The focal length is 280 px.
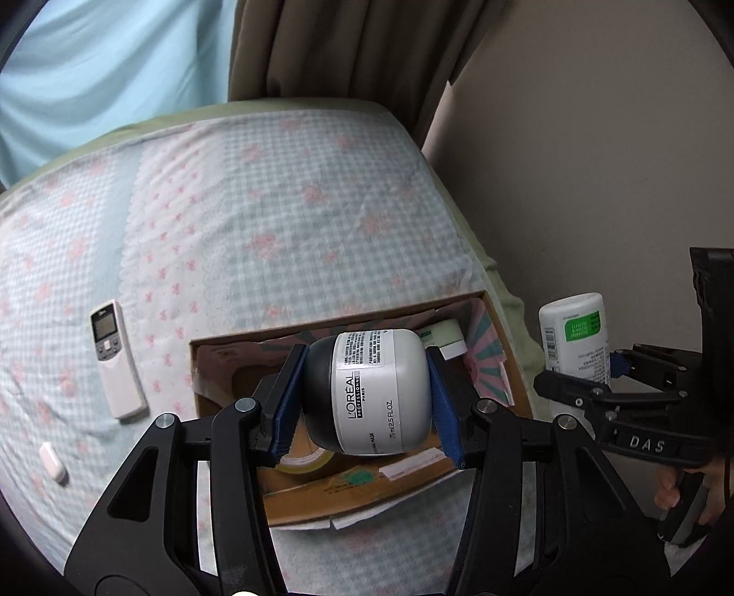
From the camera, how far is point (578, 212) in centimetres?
42.6

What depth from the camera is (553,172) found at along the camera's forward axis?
0.453 meters

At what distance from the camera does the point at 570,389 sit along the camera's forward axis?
0.127m

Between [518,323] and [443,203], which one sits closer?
[518,323]

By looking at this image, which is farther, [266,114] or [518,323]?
[266,114]

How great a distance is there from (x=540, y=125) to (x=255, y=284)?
0.608m

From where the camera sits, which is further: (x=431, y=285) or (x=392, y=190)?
(x=392, y=190)

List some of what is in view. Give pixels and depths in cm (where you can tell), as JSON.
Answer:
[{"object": "cardboard box", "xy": [230, 339], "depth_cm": 22.6}, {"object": "bed", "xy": [275, 206], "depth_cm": 40.7}, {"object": "small white-and-green container", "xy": [443, 337], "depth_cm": 30.1}, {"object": "white remote control", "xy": [115, 358]}]

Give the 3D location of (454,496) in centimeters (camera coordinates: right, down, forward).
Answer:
(11.1, 27.5, 27.3)

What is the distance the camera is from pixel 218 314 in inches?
12.55

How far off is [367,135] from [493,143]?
12.00 inches

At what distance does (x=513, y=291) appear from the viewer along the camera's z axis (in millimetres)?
620

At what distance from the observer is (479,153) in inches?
24.49

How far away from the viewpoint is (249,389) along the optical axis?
284mm

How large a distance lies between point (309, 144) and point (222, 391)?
44.9 centimetres

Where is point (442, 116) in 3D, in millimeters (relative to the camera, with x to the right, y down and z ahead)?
(215, -475, 695)

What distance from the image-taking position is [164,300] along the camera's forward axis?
30.5 centimetres
